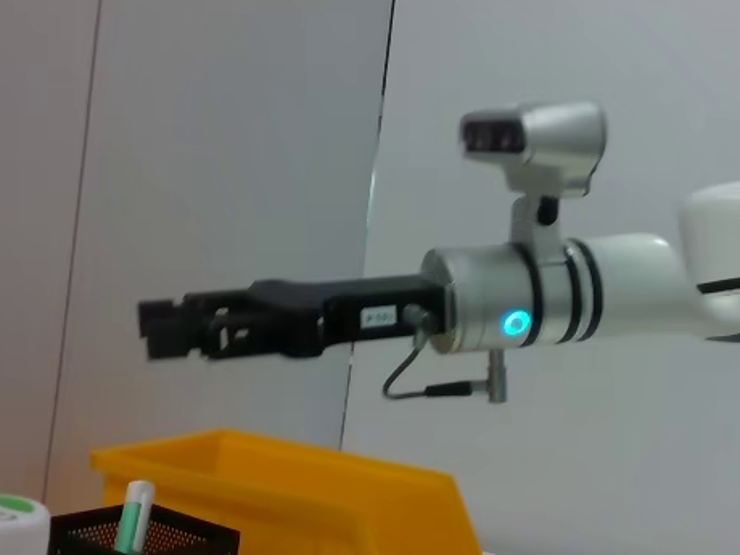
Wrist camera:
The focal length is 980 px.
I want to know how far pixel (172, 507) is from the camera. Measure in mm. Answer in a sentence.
The depth is 574 millimetres.
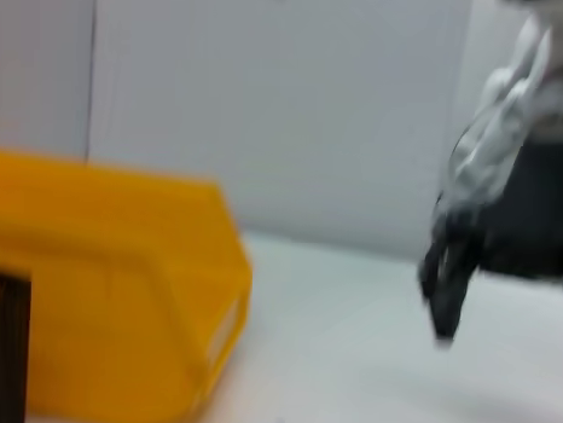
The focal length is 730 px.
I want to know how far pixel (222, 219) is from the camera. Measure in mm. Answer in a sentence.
The depth is 518 millimetres.
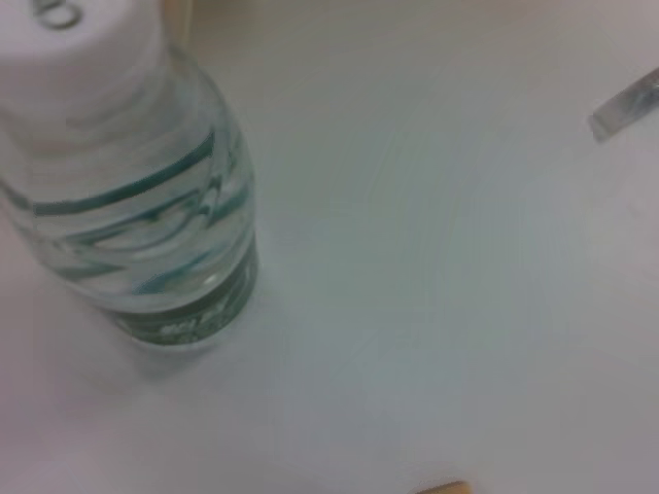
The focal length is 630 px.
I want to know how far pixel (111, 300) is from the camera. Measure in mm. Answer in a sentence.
The depth is 166 millimetres.
